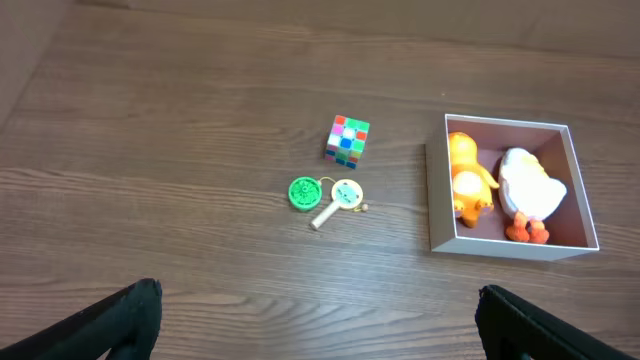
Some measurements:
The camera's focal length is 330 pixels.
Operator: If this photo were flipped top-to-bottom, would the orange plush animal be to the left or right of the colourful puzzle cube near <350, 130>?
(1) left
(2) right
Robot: 2
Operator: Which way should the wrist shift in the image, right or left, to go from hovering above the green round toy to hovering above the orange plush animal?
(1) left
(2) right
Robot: 2
